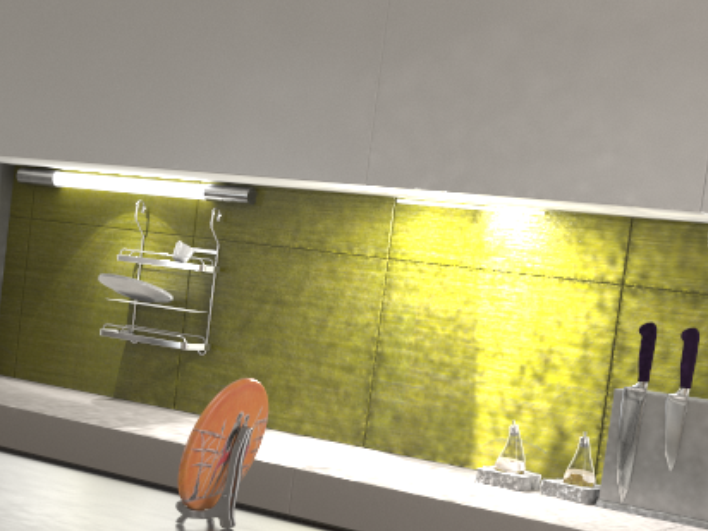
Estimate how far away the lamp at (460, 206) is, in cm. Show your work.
Edge pixels: (396, 203), (544, 214)
True span ~ 30.7 cm
Span in the image = sqrt((544 - 396)**2 + (214 - 203)**2) = 148 px
Focal length ~ 1520 px
Distance from the camera = focal length * true span / span in the image = 1520 * 30.7 / 148 = 315.3 cm
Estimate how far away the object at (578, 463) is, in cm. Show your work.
Edge pixels: (585, 433), (573, 485)
True span ~ 10.2 cm
Span in the image = sqrt((585 - 573)**2 + (485 - 433)**2) = 53 px
Distance from the camera = focal length * true span / span in the image = 1520 * 10.2 / 53 = 292.5 cm
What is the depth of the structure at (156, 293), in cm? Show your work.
Edge pixels: (144, 200), (144, 345)
True span ~ 34.1 cm
Span in the image = 345 - 200 = 145 px
Distance from the camera = focal length * true span / span in the image = 1520 * 34.1 / 145 = 357.5 cm
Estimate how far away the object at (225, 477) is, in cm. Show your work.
Edge pixels: (241, 415), (212, 527)
True span ~ 14.7 cm
Span in the image = sqrt((241 - 212)**2 + (527 - 415)**2) = 116 px
Distance from the camera = focal length * true span / span in the image = 1520 * 14.7 / 116 = 192.6 cm
